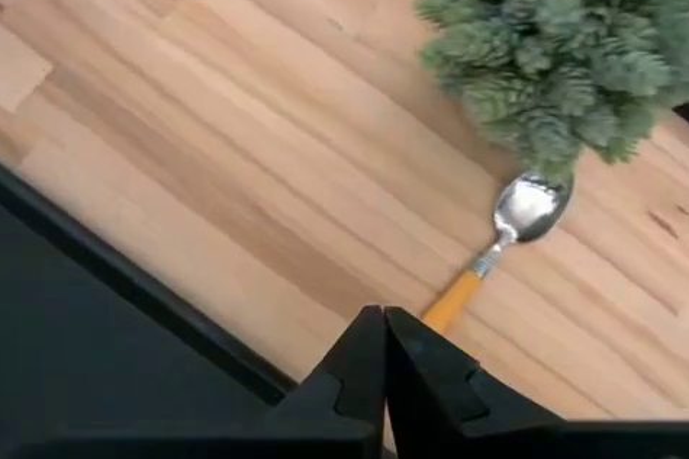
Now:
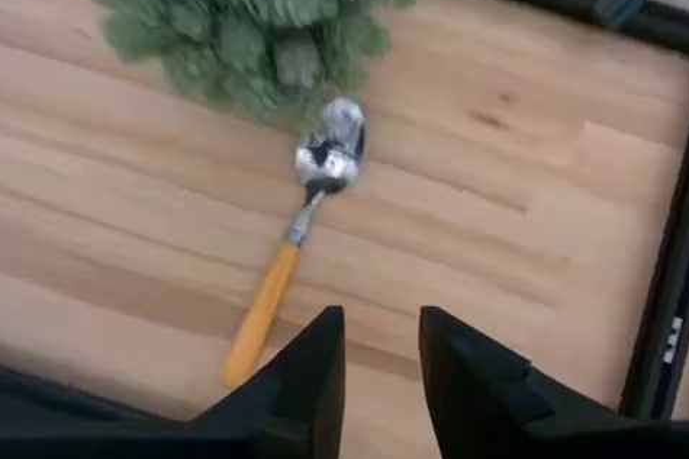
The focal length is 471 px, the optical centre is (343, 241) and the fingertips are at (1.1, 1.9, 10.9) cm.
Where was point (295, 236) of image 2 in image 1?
[479, 270]
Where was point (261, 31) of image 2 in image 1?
[595, 88]
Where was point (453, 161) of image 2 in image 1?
[625, 250]
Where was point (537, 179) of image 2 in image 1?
out of view
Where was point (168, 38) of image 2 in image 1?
[501, 61]
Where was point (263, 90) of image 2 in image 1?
[568, 137]
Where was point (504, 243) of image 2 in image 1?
[652, 336]
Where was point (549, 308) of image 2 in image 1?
[676, 408]
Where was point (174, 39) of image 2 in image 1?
[504, 65]
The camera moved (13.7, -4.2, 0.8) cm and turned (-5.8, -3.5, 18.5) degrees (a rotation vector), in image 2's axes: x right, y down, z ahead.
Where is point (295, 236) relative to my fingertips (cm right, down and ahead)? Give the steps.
Match in image 1: (479, 270)
Lens distortion: small
Corrected for the turn = (479, 270) rotated by (5.8, 3.5, -18.5) degrees = (505, 173)
Shift in x = 505 - 295 = 210 px
Pixels from centre = 505 - 343 = 162 px
Depth = (focal length × move right - pixels from centre × move ahead) / shift = (471 × 13.7 - 162 × 0.8) / 210 = (6452.7 - 129.6) / 210 = 6323.1 / 210 = 30.1 cm
Right of the camera = (x - centre x) × depth / focal length = (295 - 343) × 30.1 / 471 = -3.1 cm
Down from the camera = (y - centre y) × depth / focal length = (236 - 241) × 30.1 / 471 = -0.3 cm
Offset = (right, down, depth) - fingertips = (-3.1, -0.3, 30.1) - (1.1, 1.9, 10.9) = (-4.2, -2.2, 19.2) cm
If I closed now, would that point be between the fingertips? no
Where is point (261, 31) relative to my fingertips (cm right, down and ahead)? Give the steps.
Match in image 1: (595, 88)
Lens distortion: small
Corrected for the turn = (595, 88) rotated by (5.8, 3.5, -18.5) degrees = (571, -56)
Shift in x = 571 - 261 = 310 px
Pixels from centre = 571 - 343 = 228 px
Depth = (focal length × move right - pixels from centre × move ahead) / shift = (471 × 13.7 - 228 × 0.8) / 310 = (6452.7 - 182.4) / 310 = 6270.3 / 310 = 20.2 cm
Right of the camera = (x - centre x) × depth / focal length = (261 - 343) × 20.2 / 471 = -3.5 cm
Down from the camera = (y - centre y) × depth / focal length = (31 - 241) × 20.2 / 471 = -9.0 cm
Offset = (right, down, depth) - fingertips = (-3.5, -9.0, 20.2) - (1.1, 1.9, 10.9) = (-4.6, -10.9, 9.3) cm
If I closed now, would that point be between the fingertips? no
